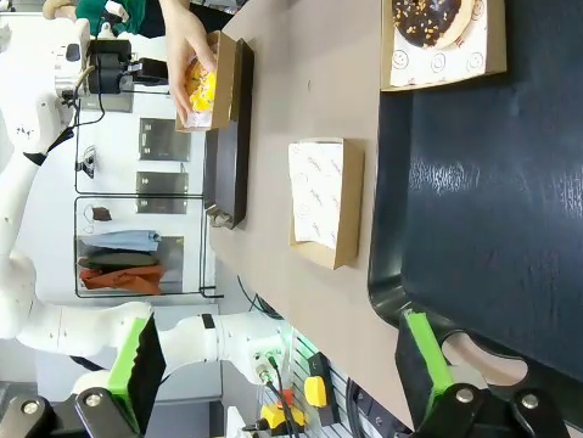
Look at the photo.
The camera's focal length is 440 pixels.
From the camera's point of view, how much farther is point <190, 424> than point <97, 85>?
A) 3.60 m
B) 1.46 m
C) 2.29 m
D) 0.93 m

A) 3.60 m

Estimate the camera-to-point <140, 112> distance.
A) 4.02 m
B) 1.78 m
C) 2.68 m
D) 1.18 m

A) 4.02 m

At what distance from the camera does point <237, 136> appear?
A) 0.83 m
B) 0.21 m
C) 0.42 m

A) 0.83 m

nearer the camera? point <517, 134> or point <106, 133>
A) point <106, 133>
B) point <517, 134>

B) point <517, 134>

